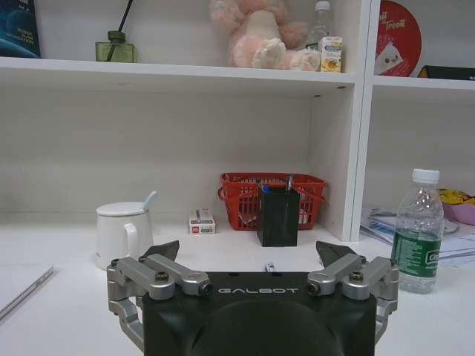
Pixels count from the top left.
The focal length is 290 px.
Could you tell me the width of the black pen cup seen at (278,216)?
7.7 centimeters
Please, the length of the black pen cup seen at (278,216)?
13.3 centimeters
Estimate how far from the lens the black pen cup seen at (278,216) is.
56.6 centimeters
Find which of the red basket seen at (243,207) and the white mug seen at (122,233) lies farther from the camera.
the red basket
